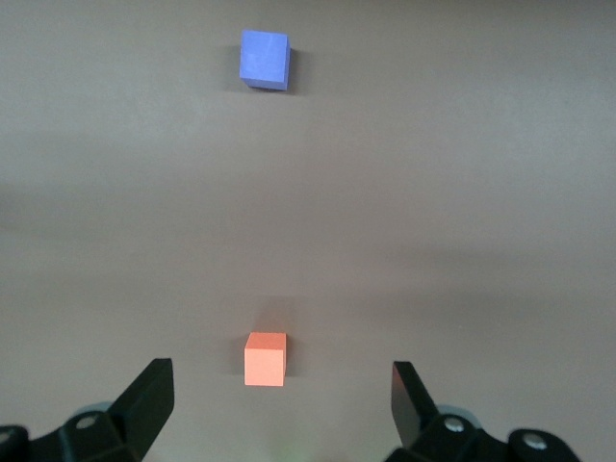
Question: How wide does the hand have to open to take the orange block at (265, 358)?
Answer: Around 6.6 cm across.

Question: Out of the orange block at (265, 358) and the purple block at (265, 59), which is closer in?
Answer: Should be the purple block.

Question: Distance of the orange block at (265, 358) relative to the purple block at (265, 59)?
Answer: roughly 43.4 cm

